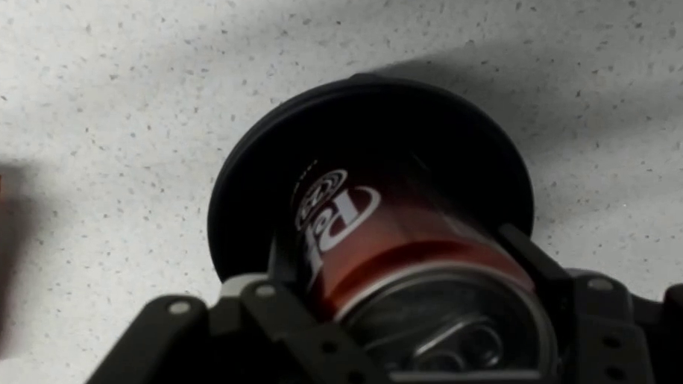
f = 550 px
What's the range from the camera to the red can located at column 420, row 256? [centimeters] A rough figure will do.
13

What's the range from the camera to the spot at pixel column 89, row 8? [centimeters] A rough figure will do.
21

What's the range from the camera to the spot at pixel column 77, row 34? [centimeters] A rough figure will do.
22

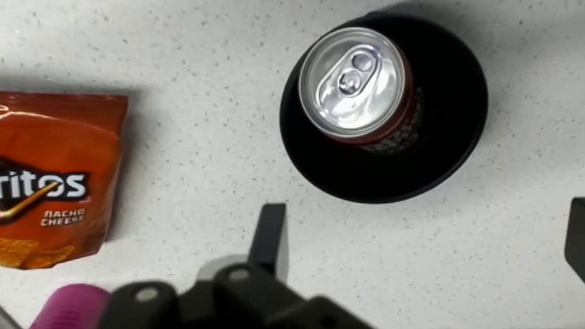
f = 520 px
What's the range from the camera to the small round black bowl located at column 346, row 174? [centimeters] A rough figure will do.
32

What's the range from the camera to the spot at pixel column 356, row 229? [centimeters] A rough figure will do.
42

What's the range from the camera to the glossy orange-red snack bag located at column 11, row 174? [centimeters] A rough figure will do.
32

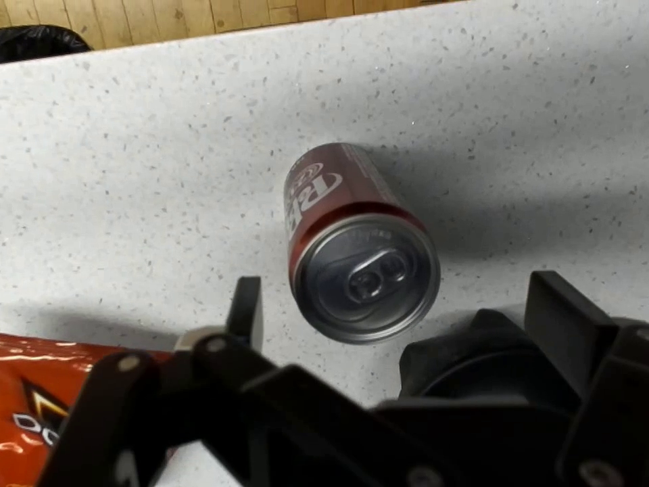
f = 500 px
What's the range from the camera to the bowl located at column 459, row 366? [centimeters] A rough figure will do.
26

What's the range from the camera to the spot at pixel column 416, row 233? [centimeters] A rough figure will do.
17

What's the range from the camera to the spot at pixel column 614, row 80? [centimeters] A rough figure will do.
26

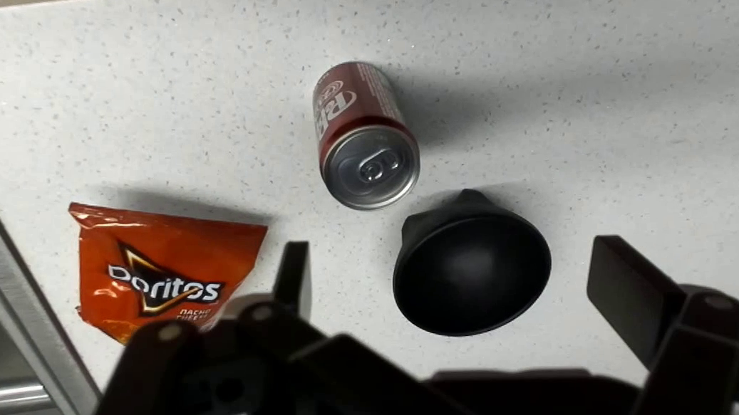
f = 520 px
What's the range from the camera to the spot at pixel column 27, row 146? [centimeters] A rough figure will do.
36

What's the range from the camera to the orange-red chip bag located at column 167, row 271? [centimeters] A rough figure will do.
37

What's the range from the camera to the spot at pixel column 685, row 148? [centimeters] A rough figure will do.
42

